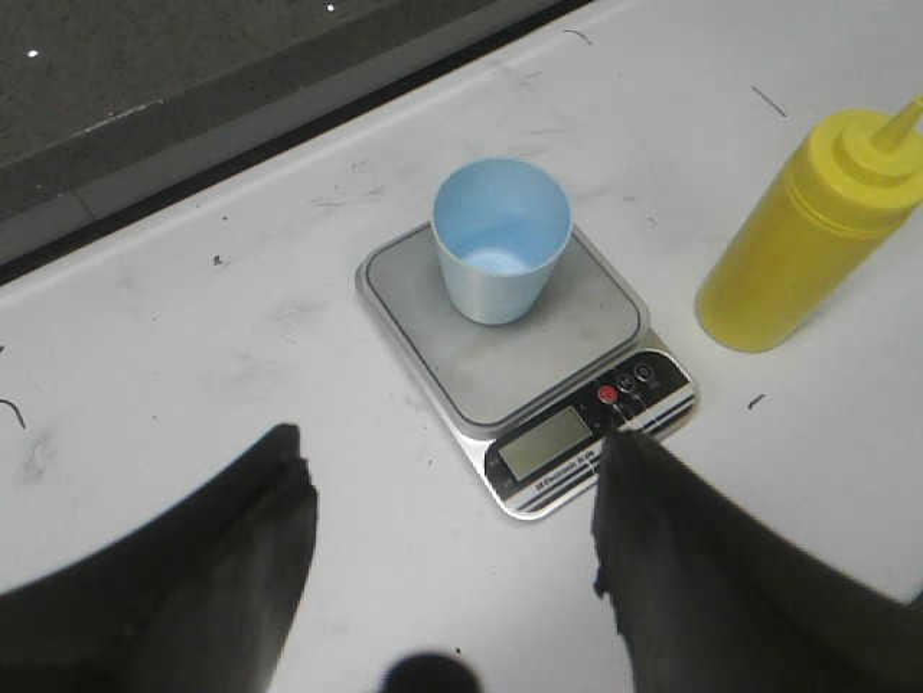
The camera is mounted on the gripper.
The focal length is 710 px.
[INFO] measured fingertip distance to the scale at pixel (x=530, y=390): 30.5 cm
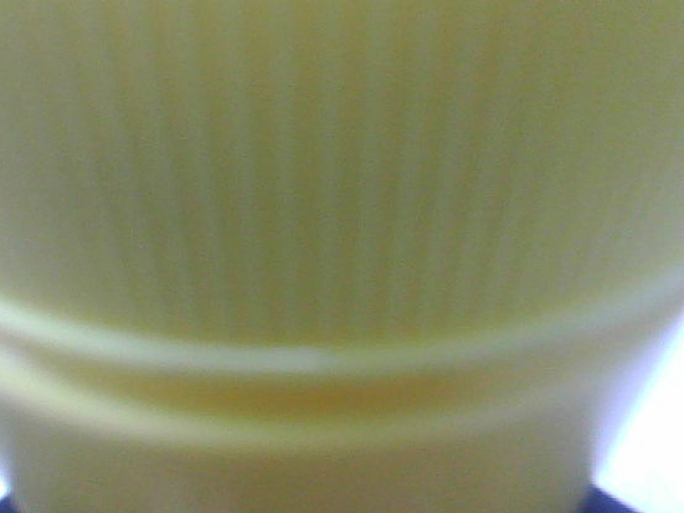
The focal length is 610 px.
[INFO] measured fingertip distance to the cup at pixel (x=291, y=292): 3.2 cm
